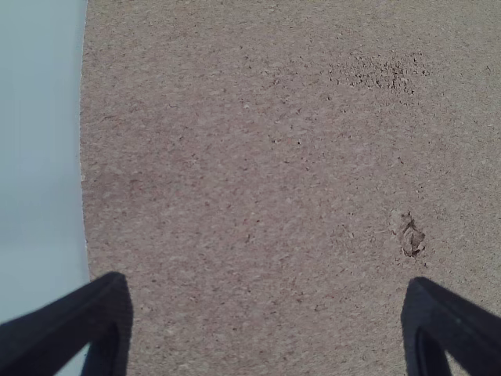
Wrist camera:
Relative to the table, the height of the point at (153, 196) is 0 millimeters.
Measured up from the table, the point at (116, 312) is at 56 millimeters.
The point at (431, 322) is 72 millimeters above the table.
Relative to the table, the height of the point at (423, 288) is 68 millimeters.
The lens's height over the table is 150 millimeters.
